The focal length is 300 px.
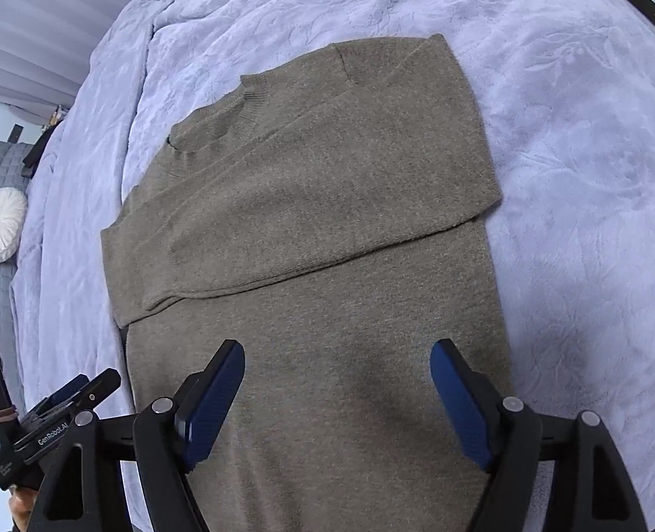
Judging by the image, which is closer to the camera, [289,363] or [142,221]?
[289,363]

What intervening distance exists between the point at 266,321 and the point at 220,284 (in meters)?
0.058

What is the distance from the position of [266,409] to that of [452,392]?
181mm

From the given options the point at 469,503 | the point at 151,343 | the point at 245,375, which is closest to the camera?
the point at 469,503

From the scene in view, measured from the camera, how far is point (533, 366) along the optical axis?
0.144 meters

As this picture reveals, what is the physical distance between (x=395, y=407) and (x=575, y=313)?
0.133 meters

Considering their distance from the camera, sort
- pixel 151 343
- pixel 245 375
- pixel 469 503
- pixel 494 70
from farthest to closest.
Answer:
pixel 151 343 → pixel 245 375 → pixel 494 70 → pixel 469 503

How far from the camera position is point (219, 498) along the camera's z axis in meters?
0.228

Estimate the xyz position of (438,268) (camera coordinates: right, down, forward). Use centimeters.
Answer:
(7.3, 0.2, 18.8)

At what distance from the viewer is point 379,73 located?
0.226 metres

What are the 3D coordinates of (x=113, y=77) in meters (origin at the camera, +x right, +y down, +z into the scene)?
(-0.601, -0.523, 0.546)

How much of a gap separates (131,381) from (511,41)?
0.548m

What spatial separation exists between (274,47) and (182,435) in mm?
367

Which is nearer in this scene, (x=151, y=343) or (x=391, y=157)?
(x=391, y=157)

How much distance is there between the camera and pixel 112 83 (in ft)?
1.753

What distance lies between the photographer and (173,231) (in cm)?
29.0

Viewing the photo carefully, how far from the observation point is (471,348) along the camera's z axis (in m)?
0.167

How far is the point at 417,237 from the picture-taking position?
7.88 inches

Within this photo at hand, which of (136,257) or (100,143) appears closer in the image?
(136,257)

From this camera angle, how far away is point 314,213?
232mm

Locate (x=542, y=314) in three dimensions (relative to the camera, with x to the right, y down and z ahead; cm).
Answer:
(13.1, 2.9, 14.7)

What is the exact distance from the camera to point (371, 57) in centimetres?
22.7

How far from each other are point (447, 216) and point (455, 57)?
0.144 meters
